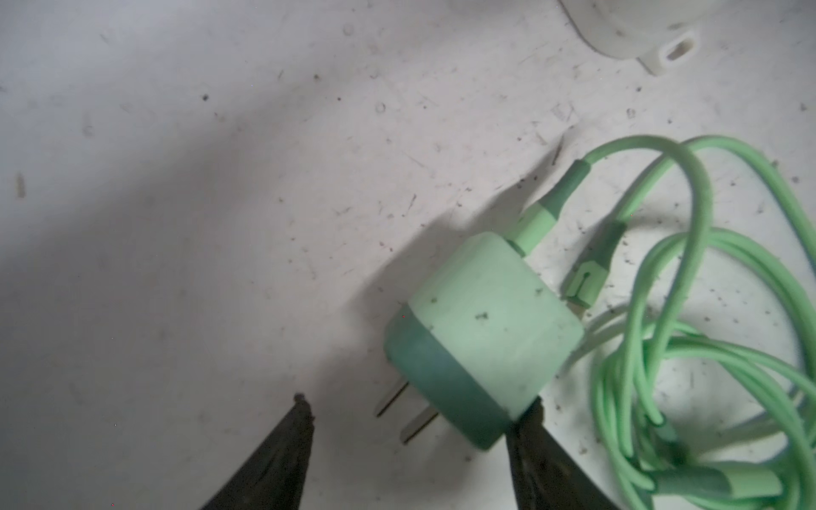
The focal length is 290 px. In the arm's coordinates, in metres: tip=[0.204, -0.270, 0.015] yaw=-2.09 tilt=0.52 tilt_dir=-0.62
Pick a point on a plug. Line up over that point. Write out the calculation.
Plug: at (481, 336)
Spot straight below the gripper: (402, 403)
Gap right in the picture ≈ 0.019 m
Gap up in the picture ≈ 0.028 m
Picture right, in the arm's axes = (cos(yaw), sin(yaw)) = (cos(-2.09), sin(-2.09)) = (-0.496, -0.868)
Picture up, in the arm's axes = (-sin(yaw), cos(yaw)) = (0.868, -0.496)
Move = gap right × picture right + gap up × picture up = 0.019 × (-0.496, -0.868) + 0.028 × (0.868, -0.496) = (0.015, -0.030) m
New position = tip + move = (0.204, -0.270) + (0.015, -0.030) = (0.219, -0.300) m
Distance to move = √(0.015² + (-0.030)²) = 0.034 m
Lined up before the move (within 0.02 m)? 0.034 ≥ 0.02, so no
